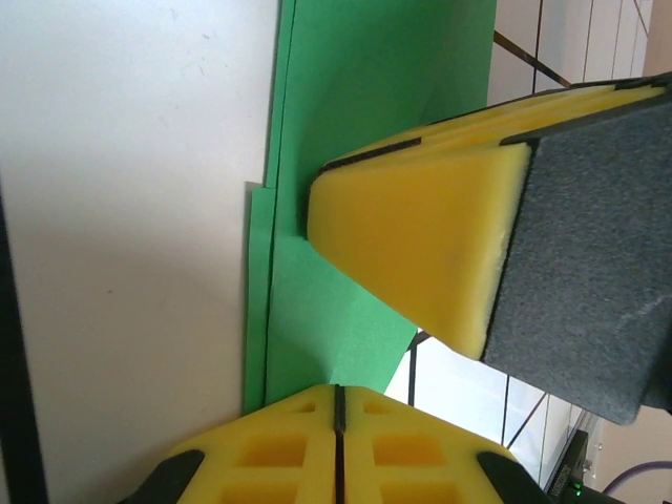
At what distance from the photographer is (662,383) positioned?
7.6cm

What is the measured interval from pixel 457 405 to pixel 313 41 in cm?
14.3

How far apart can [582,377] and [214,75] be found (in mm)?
79

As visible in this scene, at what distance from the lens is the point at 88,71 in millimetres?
53

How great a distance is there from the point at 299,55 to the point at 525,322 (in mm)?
63

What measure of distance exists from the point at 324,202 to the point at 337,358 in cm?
4.2

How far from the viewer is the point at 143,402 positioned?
0.065 meters

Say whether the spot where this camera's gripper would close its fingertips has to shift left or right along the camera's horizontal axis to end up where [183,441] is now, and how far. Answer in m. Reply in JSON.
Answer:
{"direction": "left", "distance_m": 0.028}

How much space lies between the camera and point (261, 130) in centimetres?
7.6

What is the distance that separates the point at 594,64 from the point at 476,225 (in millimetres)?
291

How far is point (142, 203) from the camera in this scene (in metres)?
0.061

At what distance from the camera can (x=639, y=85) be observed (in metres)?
0.077

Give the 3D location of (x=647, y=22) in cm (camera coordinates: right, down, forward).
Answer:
(33.3, -24.7, 43.8)

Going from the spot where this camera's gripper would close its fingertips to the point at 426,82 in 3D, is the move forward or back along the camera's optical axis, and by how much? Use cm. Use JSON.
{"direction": "forward", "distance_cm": 2.1}

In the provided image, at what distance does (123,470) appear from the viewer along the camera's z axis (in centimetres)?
6.4

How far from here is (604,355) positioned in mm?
68

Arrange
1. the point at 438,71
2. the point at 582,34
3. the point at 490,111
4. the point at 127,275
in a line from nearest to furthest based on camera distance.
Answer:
the point at 127,275 < the point at 490,111 < the point at 438,71 < the point at 582,34

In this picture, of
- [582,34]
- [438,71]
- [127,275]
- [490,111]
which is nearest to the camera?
[127,275]

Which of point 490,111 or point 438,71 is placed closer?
point 490,111

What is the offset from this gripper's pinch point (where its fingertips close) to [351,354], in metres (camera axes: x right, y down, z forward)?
(0.003, -0.009, 0.010)

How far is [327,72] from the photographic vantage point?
8.5cm

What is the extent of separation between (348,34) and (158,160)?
52mm

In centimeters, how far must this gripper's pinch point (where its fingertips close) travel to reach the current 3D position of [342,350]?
1.3

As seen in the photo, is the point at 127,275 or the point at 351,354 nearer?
the point at 127,275

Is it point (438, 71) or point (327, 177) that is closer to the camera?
point (327, 177)

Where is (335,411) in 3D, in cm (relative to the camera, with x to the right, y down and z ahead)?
(0.0, 2.9, 7.8)

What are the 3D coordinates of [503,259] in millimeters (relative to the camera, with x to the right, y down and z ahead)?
(26, 1, 62)
